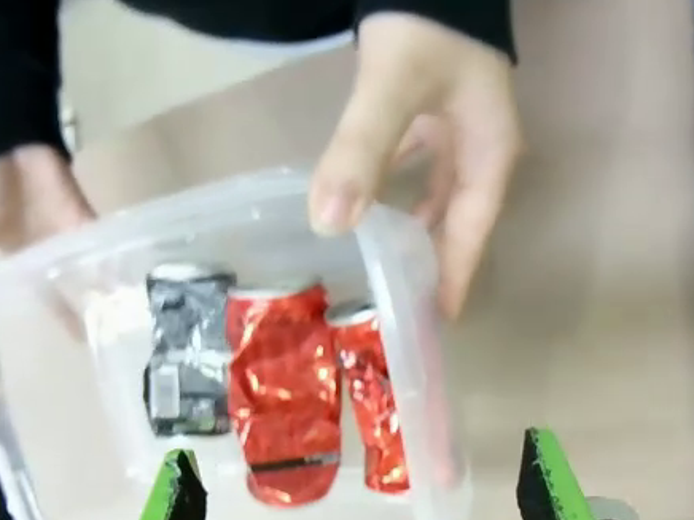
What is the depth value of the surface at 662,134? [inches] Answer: 12.6in
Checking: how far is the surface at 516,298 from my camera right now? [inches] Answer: 14.7in
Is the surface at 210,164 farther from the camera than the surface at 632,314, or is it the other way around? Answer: The surface at 210,164
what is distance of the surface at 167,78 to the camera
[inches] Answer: 65.2in
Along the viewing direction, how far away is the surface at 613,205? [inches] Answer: 13.3in
